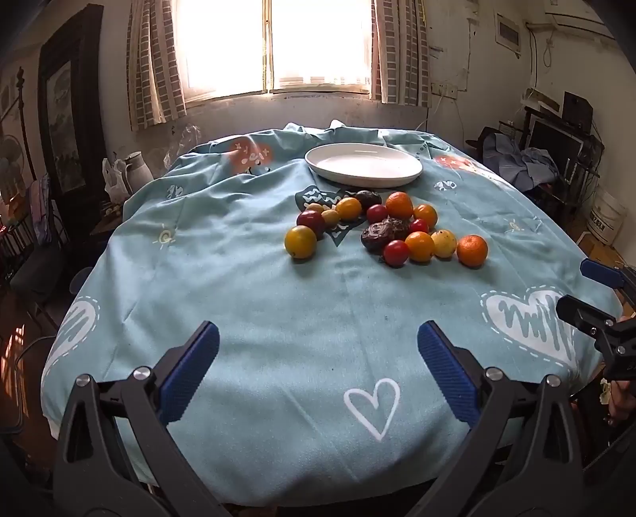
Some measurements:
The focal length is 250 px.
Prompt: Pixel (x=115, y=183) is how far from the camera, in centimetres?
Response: It's 81.7 cm away.

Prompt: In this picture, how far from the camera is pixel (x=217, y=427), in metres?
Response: Close to 0.136 m.

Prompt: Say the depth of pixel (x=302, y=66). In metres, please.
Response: Approximately 1.006 m.

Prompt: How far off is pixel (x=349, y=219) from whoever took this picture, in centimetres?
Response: Looks like 35.7 cm.

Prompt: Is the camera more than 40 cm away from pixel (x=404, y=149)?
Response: Yes

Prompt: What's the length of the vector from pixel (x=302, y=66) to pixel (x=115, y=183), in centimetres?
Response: Approximately 110.3 cm.

